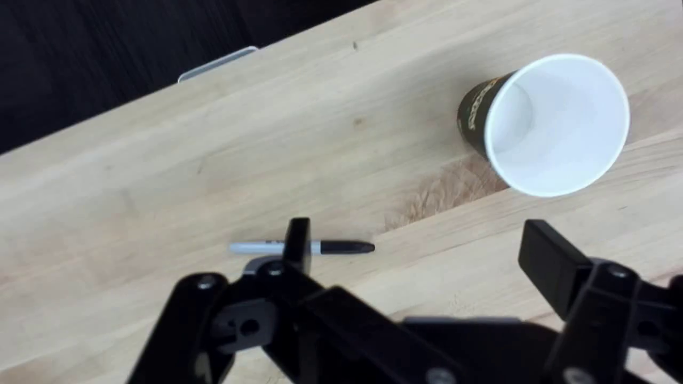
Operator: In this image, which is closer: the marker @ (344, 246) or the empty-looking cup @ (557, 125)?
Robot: The empty-looking cup, by the look of it.
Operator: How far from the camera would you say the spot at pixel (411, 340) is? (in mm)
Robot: I'd say 78 millimetres.
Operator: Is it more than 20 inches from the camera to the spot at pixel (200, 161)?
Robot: No
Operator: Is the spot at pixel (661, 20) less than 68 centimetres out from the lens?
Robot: Yes
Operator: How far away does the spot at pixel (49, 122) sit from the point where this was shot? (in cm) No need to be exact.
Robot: Depth: 120 centimetres.
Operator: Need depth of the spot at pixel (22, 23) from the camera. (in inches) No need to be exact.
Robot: Roughly 45 inches.
